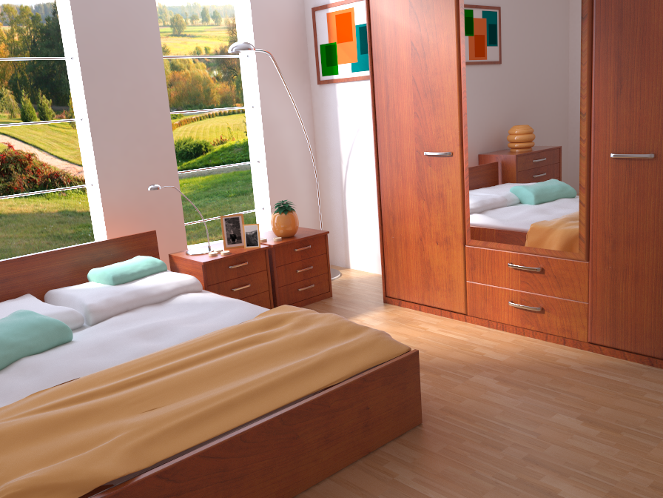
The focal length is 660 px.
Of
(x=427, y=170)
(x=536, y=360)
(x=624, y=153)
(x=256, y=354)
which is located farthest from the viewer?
(x=427, y=170)

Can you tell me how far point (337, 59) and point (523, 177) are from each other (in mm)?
1909

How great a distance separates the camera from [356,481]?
2138 millimetres

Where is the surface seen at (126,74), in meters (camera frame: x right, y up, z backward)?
(-1.19, 1.01, -3.85)

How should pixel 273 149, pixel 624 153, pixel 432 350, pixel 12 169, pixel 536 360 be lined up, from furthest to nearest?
pixel 12 169, pixel 273 149, pixel 432 350, pixel 536 360, pixel 624 153

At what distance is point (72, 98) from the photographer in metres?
3.83

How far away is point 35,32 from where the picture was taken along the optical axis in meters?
5.41

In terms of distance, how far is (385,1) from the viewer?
3.50 metres

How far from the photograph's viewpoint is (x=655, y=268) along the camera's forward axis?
2707mm

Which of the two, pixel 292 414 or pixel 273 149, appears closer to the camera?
pixel 292 414

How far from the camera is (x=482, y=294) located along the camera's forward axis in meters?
3.42

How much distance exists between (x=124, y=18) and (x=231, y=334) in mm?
2196

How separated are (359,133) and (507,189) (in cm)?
156

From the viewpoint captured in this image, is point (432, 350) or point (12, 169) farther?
point (12, 169)

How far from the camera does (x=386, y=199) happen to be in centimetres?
379

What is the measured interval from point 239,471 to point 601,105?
206cm

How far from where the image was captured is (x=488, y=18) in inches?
120

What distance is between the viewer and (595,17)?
269 centimetres

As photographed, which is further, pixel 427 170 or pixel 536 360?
pixel 427 170

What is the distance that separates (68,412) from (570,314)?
220 centimetres

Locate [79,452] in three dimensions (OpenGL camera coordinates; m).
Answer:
(-0.70, -0.56, -1.83)

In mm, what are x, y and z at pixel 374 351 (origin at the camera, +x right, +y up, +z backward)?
(157, -372, -2378)

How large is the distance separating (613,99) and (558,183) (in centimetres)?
43
